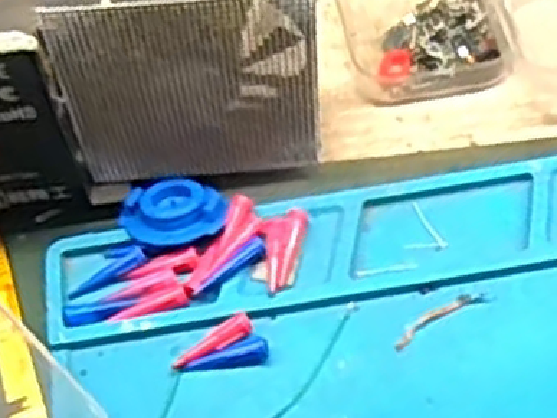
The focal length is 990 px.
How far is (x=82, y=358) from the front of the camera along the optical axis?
311 millimetres

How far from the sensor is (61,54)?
11.52 inches

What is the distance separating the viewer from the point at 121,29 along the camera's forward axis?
289 millimetres

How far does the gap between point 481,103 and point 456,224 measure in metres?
0.06

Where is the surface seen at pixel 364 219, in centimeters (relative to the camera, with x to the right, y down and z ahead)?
(2.9, 0.4, 33.3)

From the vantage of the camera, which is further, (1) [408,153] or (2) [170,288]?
(1) [408,153]

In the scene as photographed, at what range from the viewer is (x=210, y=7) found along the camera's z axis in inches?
11.28

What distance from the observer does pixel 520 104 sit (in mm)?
363

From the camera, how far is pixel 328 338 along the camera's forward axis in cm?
31.0

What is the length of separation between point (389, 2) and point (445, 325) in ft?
0.48

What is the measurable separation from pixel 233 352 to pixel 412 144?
0.10 metres

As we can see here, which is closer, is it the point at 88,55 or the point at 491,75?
the point at 88,55

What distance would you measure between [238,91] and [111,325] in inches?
3.32

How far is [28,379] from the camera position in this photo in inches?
12.30

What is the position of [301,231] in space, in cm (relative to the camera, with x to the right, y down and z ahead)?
(0.8, 0.7, 32.9)

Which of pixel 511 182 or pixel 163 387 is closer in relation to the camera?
pixel 163 387

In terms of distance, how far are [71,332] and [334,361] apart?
0.08m

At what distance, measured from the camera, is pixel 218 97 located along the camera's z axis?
31.1 centimetres

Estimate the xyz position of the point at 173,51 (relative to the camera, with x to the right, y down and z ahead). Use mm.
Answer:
(-31, -47, 296)

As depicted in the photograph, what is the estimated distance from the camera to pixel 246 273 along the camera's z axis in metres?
0.32

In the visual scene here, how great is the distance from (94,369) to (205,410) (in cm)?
3.9
